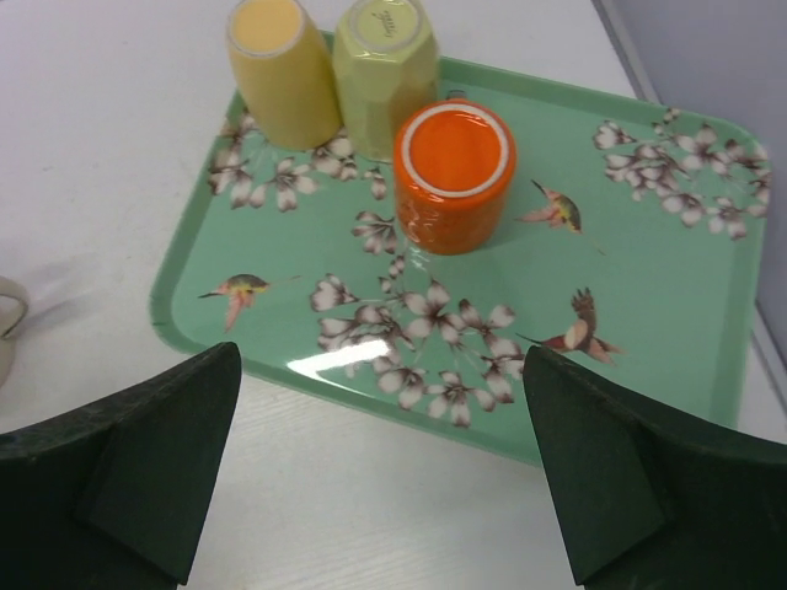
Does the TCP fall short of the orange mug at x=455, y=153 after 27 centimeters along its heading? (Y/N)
N
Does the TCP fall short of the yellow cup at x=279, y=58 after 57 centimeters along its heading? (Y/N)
N
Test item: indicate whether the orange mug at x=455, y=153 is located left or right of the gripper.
right
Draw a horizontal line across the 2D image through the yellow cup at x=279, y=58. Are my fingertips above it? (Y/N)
N
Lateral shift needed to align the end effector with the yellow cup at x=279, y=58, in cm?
7.3 to the left
